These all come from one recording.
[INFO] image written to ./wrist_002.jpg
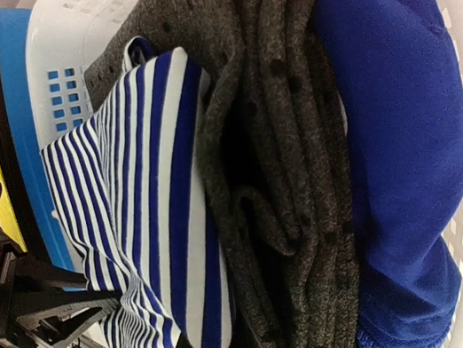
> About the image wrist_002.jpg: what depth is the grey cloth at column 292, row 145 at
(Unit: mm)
75 millimetres
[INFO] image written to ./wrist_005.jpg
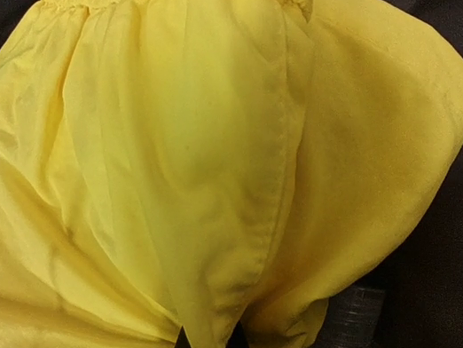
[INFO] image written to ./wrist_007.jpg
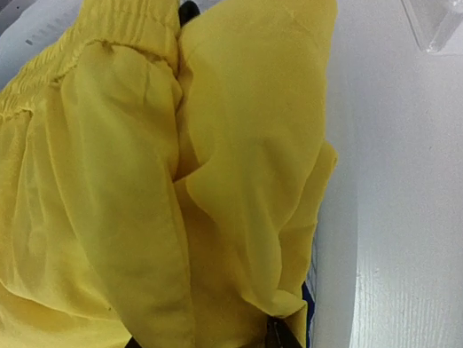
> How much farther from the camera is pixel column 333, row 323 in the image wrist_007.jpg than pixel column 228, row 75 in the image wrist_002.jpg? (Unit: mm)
122 millimetres
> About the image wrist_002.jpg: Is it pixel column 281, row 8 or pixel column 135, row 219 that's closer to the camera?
pixel column 281, row 8
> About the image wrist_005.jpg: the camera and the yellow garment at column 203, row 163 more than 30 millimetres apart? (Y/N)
Y
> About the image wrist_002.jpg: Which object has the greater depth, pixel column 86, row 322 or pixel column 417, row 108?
pixel column 86, row 322
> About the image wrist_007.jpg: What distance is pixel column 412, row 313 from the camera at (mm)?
175 millimetres
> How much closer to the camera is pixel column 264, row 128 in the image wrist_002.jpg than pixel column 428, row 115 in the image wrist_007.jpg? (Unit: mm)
94 millimetres
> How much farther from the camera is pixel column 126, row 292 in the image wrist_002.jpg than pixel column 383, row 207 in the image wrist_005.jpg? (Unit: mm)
114 millimetres
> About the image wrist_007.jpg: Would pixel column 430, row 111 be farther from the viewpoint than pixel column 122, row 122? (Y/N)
Y
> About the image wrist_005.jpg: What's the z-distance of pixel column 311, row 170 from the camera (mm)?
76 millimetres
